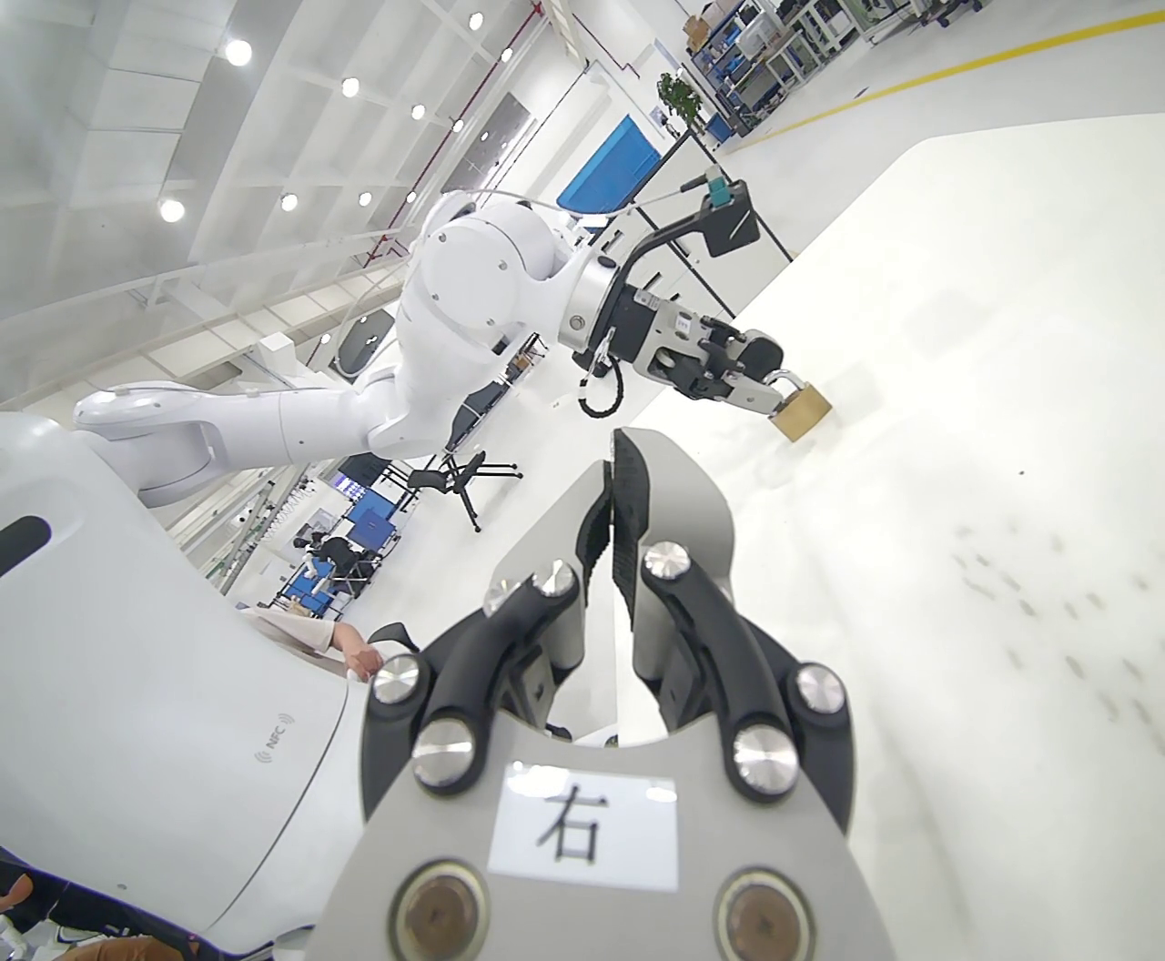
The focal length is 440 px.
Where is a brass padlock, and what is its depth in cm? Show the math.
Position in the image: (803, 409)
Edges: (771, 421), (808, 384)
Size in the image = sqrt((808 - 771)^2 + (421 - 384)^2) = 52 px
Physical size ≈ 4.1 cm
Distance from the camera = focal length * physical size / size in the image = 440 * 4.1 / 52 = 34.7 cm
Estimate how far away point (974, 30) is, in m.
2.409
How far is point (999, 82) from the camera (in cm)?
181.9
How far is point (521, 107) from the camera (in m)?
5.338
